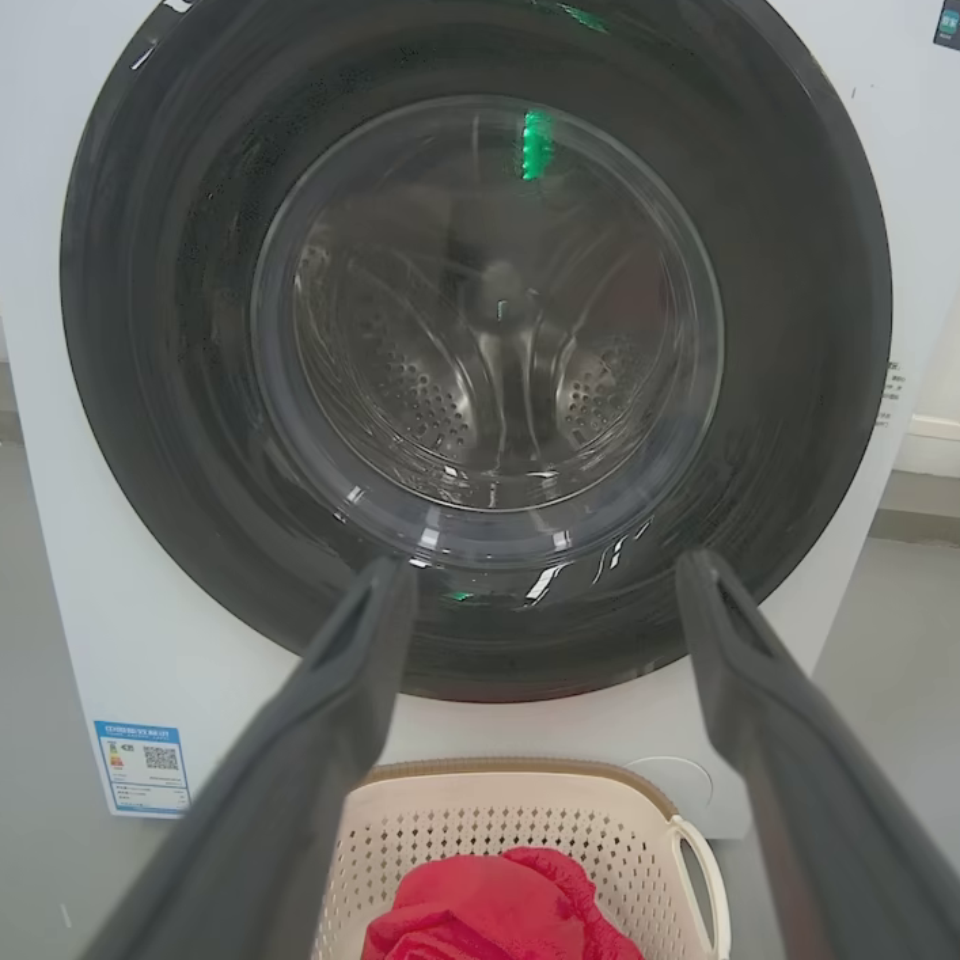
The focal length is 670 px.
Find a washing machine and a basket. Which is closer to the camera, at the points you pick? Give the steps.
Washing machine: at (480, 255), depth: about 43.8 cm
Basket: at (437, 808), depth: about 56.3 cm
Comparison: 43.8 < 56.3
Answer: washing machine
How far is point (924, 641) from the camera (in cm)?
112.0
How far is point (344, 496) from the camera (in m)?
0.494
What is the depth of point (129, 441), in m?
0.408
